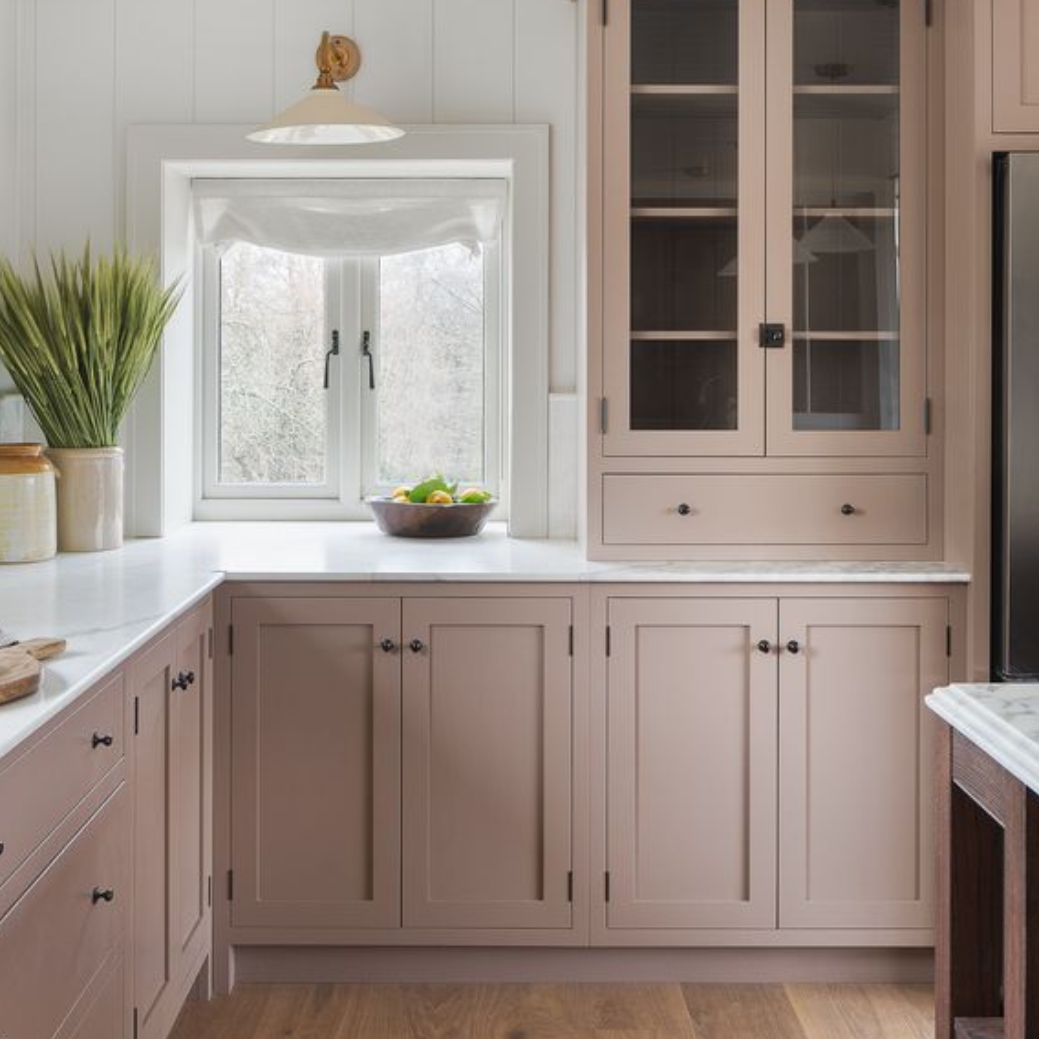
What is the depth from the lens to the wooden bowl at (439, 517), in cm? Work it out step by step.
Opposite edges: (369, 508), (494, 508)
Real span across the view ≈ 30.7 cm
Span in the image = 494 − 369 = 125 px
Focal length ≈ 1470 px
Depth = focal length × real span ÷ span in the image = 1470 × 30.7 ÷ 125 = 361.0 cm
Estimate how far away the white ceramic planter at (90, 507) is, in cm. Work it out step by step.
Opposite edges: (85, 447), (85, 554)
Real span across the view ≈ 24.8 cm
Span in the image = 554 − 447 = 107 px
Depth = focal length × real span ÷ span in the image = 1470 × 24.8 ÷ 107 = 340.7 cm
